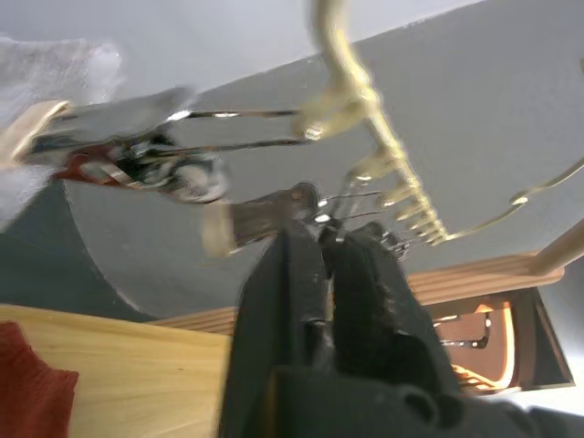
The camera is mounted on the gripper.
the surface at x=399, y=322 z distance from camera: 6.6 centimeters
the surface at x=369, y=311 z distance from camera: 7.0 centimeters
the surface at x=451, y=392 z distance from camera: 6.2 centimeters
